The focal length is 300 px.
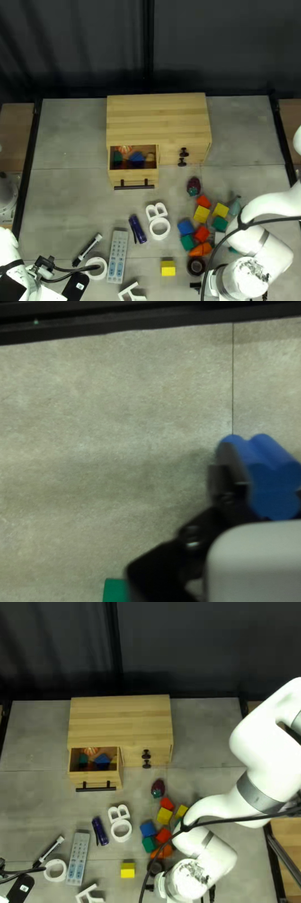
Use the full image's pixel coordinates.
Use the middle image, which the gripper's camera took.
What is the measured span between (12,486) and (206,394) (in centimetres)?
13.4

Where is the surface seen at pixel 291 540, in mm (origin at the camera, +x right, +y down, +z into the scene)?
(36, 23, 74)

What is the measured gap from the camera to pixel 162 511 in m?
0.206

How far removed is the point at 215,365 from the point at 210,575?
0.407ft

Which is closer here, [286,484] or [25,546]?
[286,484]

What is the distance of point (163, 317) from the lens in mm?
154

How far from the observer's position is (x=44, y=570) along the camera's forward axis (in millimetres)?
223

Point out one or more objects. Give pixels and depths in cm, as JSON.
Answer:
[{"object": "blue block", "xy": [274, 474], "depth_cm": 14.8}]

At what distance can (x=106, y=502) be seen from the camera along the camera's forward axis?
20.1cm

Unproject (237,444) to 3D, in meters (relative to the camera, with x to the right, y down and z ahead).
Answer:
(0.050, -0.004, 0.171)

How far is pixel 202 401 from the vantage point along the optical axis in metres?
0.174

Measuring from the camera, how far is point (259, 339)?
0.160m

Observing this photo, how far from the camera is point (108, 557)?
0.724ft

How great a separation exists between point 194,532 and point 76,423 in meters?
0.103

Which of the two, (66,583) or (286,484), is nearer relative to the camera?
(286,484)

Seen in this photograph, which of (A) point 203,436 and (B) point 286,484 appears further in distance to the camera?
(A) point 203,436

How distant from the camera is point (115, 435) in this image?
181 millimetres
